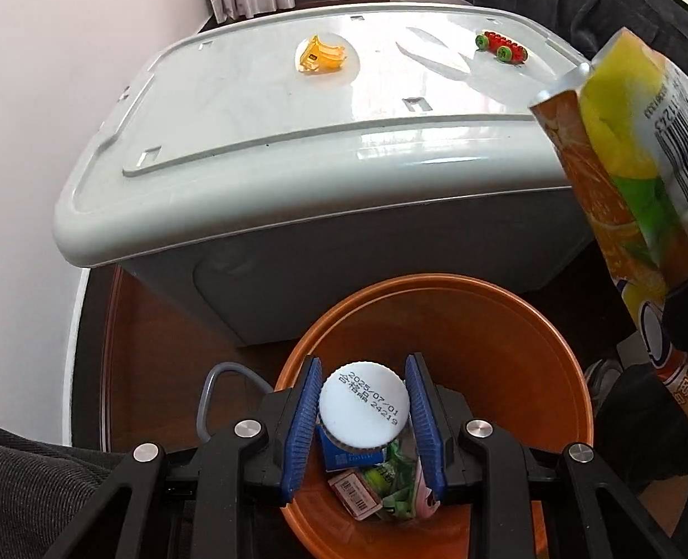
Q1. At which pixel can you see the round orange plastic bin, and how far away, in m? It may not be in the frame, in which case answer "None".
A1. (530,366), 0.25 m

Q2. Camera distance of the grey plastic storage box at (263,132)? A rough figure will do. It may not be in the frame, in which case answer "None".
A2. 0.24 m

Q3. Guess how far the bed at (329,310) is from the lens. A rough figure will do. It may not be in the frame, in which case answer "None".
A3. None

